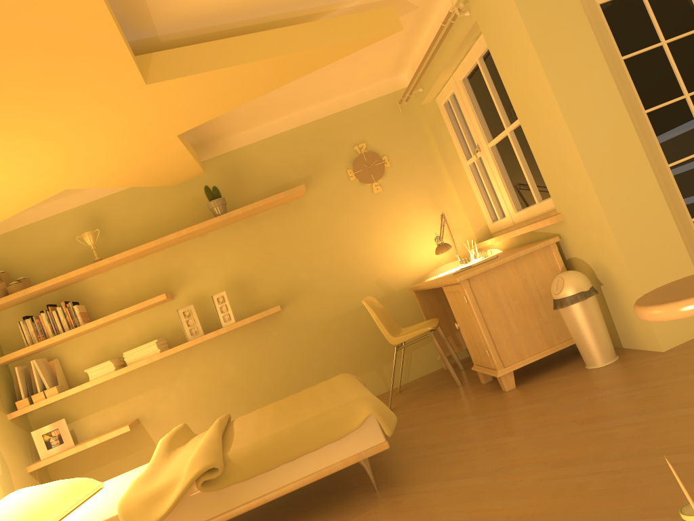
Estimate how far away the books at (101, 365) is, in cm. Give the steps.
Edges: (84, 370), (122, 361)
Real span ~ 29.5 cm
Apparent span = sqrt((122 - 84)**2 + (370 - 361)**2) = 39 px
Focal length ~ 600 px
Distance = focal length * real span / apparent span = 600 * 29.5 / 39 = 453.8 cm
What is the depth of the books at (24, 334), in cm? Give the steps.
Edges: (20, 320), (29, 345)
Real span ~ 20.1 cm
Apparent span = sqrt((29 - 20)**2 + (345 - 320)**2) = 27 px
Distance = focal length * real span / apparent span = 600 * 20.1 / 27 = 446.7 cm
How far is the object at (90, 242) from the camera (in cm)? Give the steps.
Edges: (96, 229), (96, 261)
Real span ~ 25.1 cm
Apparent span = 261 - 229 = 32 px
Distance = focal length * real span / apparent span = 600 * 25.1 / 32 = 470.6 cm
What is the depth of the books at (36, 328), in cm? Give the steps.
Edges: (31, 317), (42, 340)
Real span ~ 19.3 cm
Apparent span = sqrt((42 - 31)**2 + (340 - 317)**2) = 25 px
Distance = focal length * real span / apparent span = 600 * 19.3 / 25 = 463.2 cm
